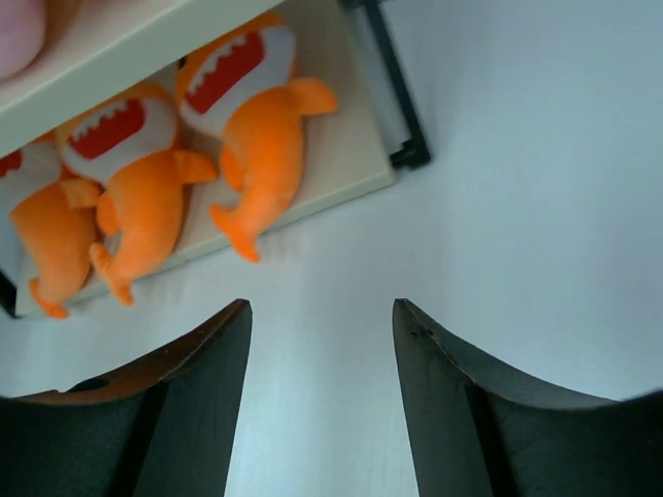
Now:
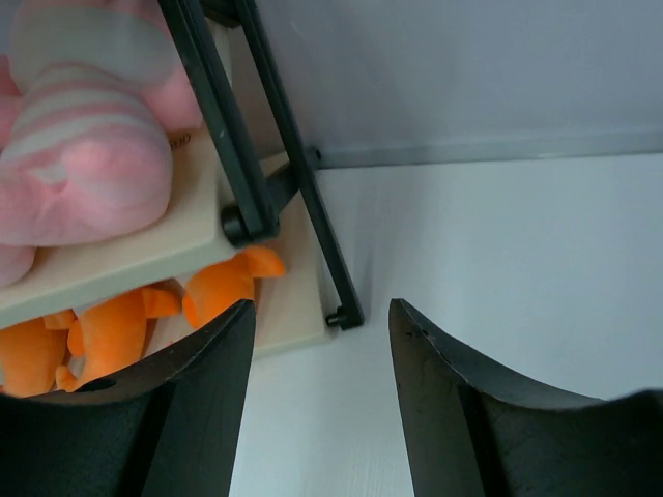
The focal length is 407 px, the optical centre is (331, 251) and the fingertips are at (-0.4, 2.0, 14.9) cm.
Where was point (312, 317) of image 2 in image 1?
[372, 157]
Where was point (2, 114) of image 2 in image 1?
out of view
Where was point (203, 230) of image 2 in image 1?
out of view
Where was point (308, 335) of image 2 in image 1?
[369, 177]
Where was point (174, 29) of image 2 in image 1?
out of view
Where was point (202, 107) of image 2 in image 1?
out of view
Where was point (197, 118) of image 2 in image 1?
out of view
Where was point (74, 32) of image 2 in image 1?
out of view
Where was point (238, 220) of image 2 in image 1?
out of view
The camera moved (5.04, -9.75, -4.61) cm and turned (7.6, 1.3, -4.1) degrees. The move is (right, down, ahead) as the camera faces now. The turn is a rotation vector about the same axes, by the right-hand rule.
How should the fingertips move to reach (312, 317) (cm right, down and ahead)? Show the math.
In image 1: (372, 157)
Lens distortion: small
Without the rotation = (372, 157) rotated by (-7.6, -1.3, 4.1) degrees = (366, 215)
Parallax in y = 215 - 317 = -102 px
Pixels from centre = 215 - 251 = -36 px
Depth = (focal length × move down - pixels from centre × move ahead) / parallax = (407 × (-9.75) - (-36) × (-4.61)) / (-102) = (-3968.25 - 165.96) / (-102) = -4134.21 / (-102) = 40.5 cm
Right of the camera = (x - centre x) × depth / focal length = (312 - 331) × 40.5 / 407 = -1.9 cm
Down from the camera = (y - centre y) × depth / focal length = (317 - 251) × 40.5 / 407 = 6.6 cm
Offset = (right, down, depth) - fingertips = (-1.9, 6.6, 40.5) - (-0.4, 2.0, 14.9) = (-1.5, 4.6, 25.6) cm
Is that point where the fingertips would close? no
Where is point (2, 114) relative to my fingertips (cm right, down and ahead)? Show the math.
In image 1: out of view, so can't triangulate
Depth ≈ 21.9 cm
Right of the camera ≈ -17.9 cm
Down from the camera ≈ -7.5 cm
Offset = (right, down, depth) - fingertips = (-17.9, -7.5, 21.9) - (-0.4, 2.0, 14.9) = (-17.5, -9.5, 7.0) cm
Is that point where the fingertips would close? no
